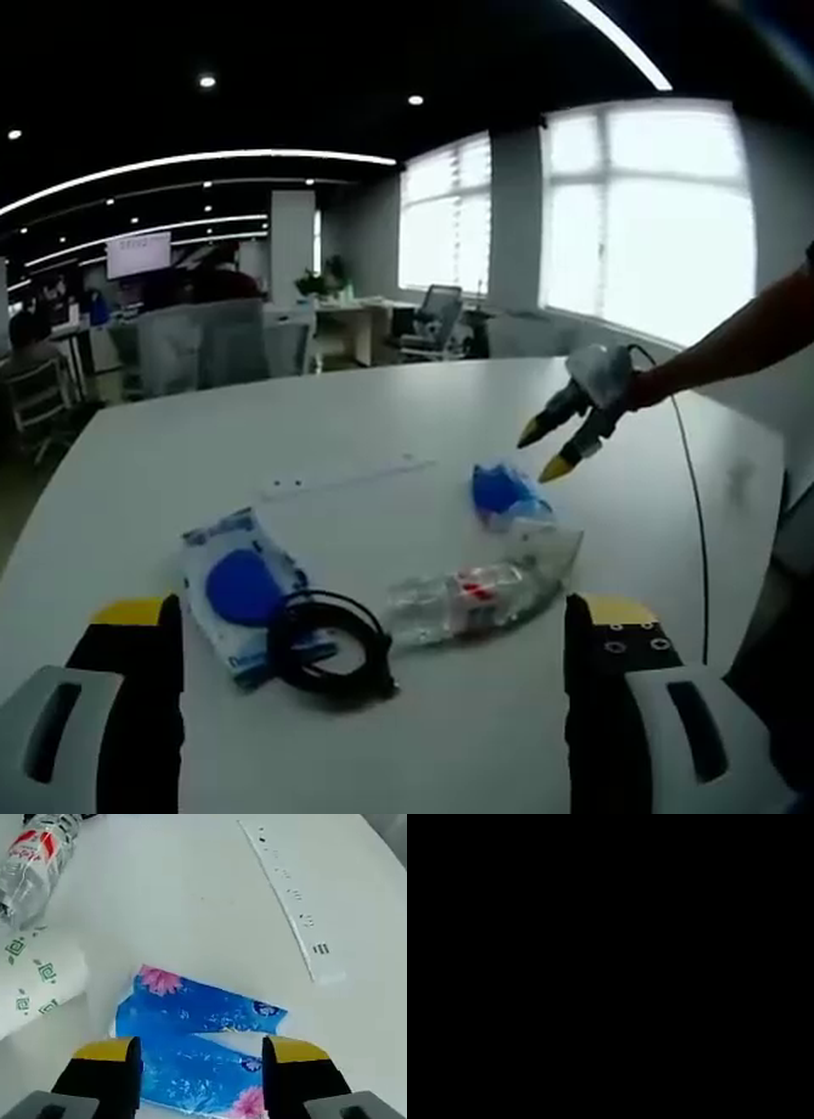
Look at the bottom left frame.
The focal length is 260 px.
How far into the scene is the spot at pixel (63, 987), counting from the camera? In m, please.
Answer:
0.152 metres.
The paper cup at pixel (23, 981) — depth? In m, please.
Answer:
0.131 metres.
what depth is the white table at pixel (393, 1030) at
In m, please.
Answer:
0.280 metres.
